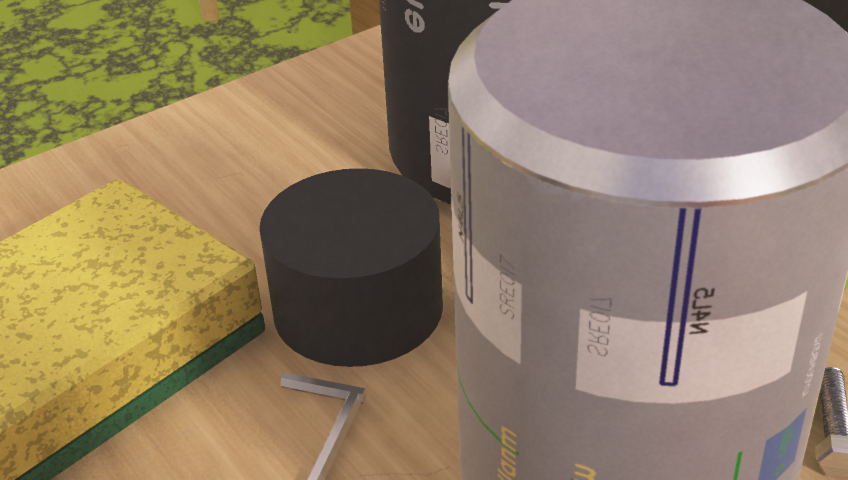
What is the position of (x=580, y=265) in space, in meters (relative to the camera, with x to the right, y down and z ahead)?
(0.022, 0.004, 0.168)

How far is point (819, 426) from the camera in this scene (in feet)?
0.921

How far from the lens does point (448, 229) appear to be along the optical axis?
346 mm

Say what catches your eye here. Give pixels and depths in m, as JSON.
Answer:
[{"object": "bolt", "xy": [834, 425], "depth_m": 0.272}]

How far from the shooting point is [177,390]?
297 millimetres

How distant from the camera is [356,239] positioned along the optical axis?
29.6 centimetres

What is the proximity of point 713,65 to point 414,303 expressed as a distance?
0.136m

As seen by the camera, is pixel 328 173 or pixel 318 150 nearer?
pixel 328 173

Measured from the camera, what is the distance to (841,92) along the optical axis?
0.169 meters

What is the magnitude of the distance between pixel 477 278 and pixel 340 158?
0.641ft

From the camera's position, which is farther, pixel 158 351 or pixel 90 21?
pixel 90 21

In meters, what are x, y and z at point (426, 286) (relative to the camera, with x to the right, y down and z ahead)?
(0.001, 0.012, 0.299)

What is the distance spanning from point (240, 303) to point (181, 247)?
21 mm

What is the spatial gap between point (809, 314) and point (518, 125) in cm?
5.4

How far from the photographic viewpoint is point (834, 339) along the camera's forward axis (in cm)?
30.4

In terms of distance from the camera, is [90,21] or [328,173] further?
[90,21]

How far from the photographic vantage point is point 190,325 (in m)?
0.290

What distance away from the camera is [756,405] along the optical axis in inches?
7.27
